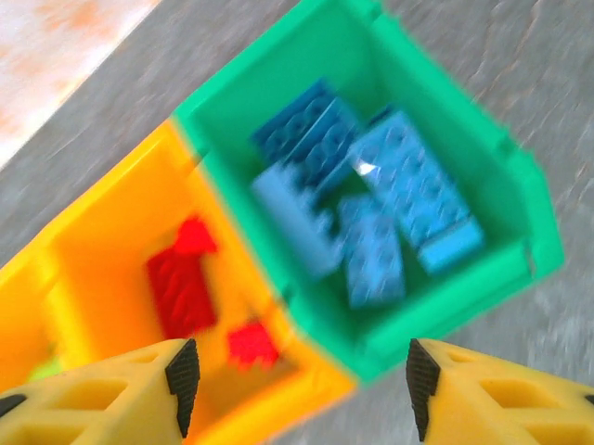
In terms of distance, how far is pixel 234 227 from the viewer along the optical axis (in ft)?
0.602

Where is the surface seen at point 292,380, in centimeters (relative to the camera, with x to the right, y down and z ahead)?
(-0.4, 8.8, 19.8)

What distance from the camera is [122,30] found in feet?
1.153

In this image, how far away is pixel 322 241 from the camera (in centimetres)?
19.3

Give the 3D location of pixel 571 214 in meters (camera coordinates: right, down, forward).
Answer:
(0.152, -0.003, 0.203)

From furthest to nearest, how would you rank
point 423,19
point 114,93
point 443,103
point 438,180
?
point 114,93 → point 423,19 → point 438,180 → point 443,103

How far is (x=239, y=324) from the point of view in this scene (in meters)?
0.255

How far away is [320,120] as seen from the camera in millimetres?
212

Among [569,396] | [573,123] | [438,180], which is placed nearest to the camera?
[569,396]

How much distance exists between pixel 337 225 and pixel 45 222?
0.934 feet

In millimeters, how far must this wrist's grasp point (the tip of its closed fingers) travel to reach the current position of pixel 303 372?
115

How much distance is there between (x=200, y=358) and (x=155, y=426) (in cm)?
20.9

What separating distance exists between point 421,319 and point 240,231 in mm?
100

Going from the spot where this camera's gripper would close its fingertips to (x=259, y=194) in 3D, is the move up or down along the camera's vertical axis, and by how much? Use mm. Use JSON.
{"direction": "up", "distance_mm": 49}

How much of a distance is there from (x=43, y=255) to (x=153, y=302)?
76 millimetres

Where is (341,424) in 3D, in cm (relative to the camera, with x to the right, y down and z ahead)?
(2.5, 13.0, 22.8)

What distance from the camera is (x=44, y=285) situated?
0.221m

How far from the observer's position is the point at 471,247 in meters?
0.187

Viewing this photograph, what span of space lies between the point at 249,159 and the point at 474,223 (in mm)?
143

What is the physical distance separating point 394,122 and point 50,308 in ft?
0.747

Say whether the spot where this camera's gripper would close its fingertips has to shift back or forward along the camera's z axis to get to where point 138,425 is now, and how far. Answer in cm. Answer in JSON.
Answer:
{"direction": "back", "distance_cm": 3.2}

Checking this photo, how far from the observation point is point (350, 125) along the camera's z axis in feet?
0.685

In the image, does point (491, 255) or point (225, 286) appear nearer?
point (491, 255)

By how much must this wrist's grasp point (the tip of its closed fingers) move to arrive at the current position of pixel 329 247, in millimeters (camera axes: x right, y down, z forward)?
(15, -20, 100)

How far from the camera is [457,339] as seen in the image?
21.3 centimetres

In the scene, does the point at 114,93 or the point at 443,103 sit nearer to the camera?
the point at 443,103

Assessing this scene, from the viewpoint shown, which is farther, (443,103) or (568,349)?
(568,349)
